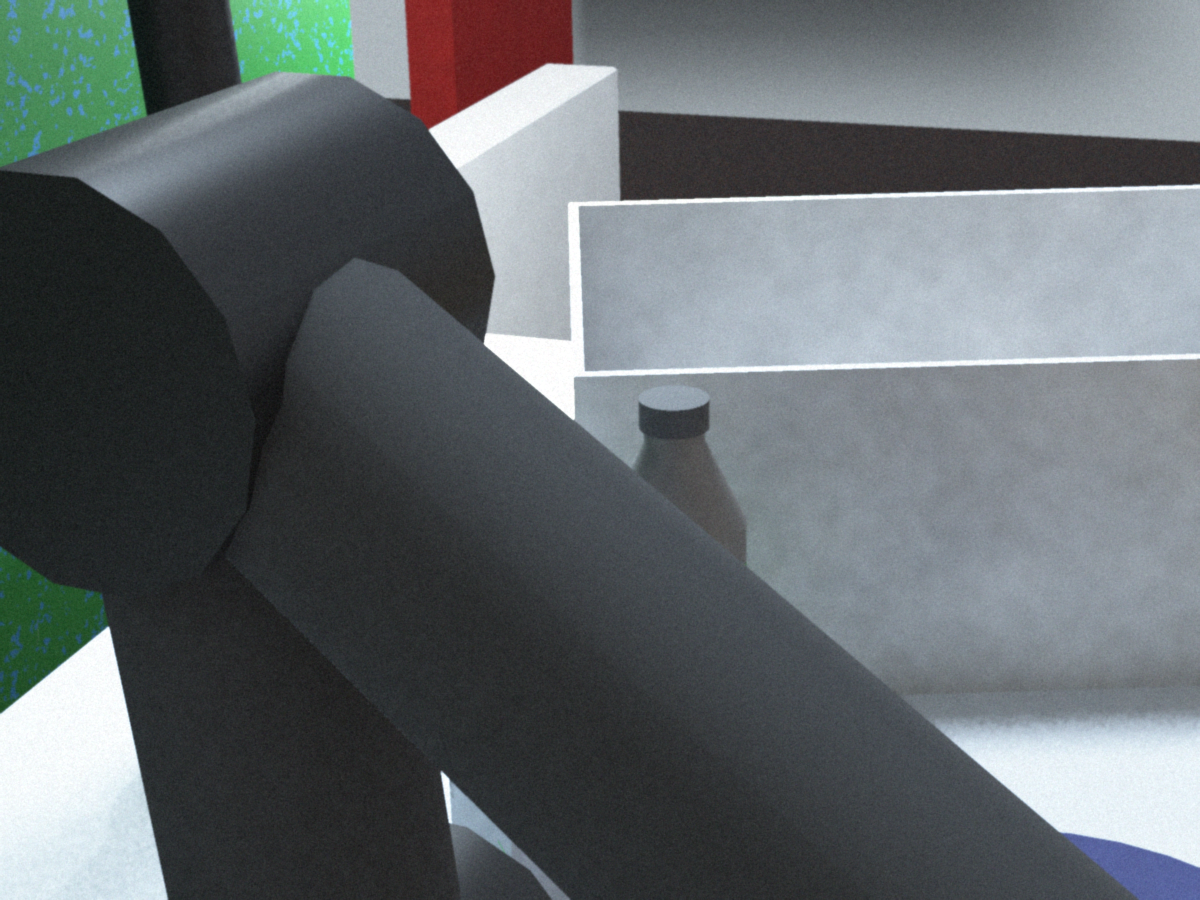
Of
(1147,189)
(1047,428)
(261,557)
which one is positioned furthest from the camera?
(1147,189)

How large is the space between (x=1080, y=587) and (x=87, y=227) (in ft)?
2.114

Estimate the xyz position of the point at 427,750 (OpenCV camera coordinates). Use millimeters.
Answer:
(-36, 63, 426)

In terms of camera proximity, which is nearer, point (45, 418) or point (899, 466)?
point (45, 418)

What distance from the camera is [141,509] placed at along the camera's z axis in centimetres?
45.0

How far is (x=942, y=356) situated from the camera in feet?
4.045

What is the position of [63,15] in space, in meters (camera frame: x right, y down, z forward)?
(-0.299, -0.242, 1.127)

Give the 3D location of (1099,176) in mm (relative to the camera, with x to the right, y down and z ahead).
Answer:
(1227, -672, 4965)

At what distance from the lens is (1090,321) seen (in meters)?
1.226

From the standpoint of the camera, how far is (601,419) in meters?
0.927

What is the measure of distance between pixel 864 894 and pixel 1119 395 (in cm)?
60.0

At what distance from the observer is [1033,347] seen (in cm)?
123.2

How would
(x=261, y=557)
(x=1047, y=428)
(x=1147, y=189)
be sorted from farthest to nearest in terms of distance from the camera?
(x=1147, y=189)
(x=1047, y=428)
(x=261, y=557)

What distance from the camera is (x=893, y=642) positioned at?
974mm

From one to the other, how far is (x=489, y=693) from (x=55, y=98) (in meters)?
0.813

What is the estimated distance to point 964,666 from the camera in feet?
3.214

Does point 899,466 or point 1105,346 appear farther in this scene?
point 1105,346

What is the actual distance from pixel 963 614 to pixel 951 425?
0.322 ft

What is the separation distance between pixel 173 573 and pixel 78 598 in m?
0.782

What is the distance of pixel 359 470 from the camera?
1.395 feet

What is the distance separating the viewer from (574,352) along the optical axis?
3.115 ft

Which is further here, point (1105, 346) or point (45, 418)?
point (1105, 346)
